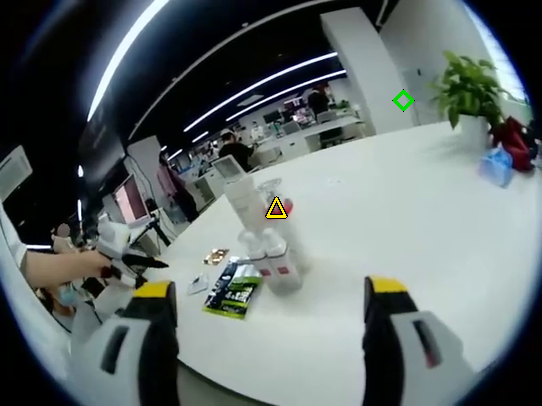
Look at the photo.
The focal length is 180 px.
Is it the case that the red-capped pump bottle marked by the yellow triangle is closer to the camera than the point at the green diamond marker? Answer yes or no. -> yes
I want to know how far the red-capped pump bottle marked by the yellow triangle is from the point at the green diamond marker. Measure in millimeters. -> 2950 millimeters
